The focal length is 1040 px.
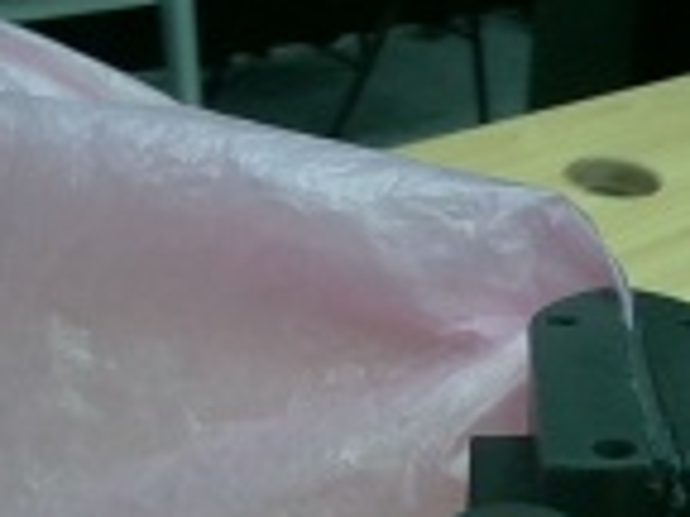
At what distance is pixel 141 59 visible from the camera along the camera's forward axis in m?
2.405

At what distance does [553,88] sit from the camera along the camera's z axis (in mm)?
1659

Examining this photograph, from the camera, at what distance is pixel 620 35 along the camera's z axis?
1.600 meters

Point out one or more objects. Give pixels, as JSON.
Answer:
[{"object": "bag", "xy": [7, 490]}]

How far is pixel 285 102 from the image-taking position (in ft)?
7.583

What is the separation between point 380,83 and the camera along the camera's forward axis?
2.451 m

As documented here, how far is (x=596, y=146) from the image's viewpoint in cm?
55.5

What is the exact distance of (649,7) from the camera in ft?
5.260
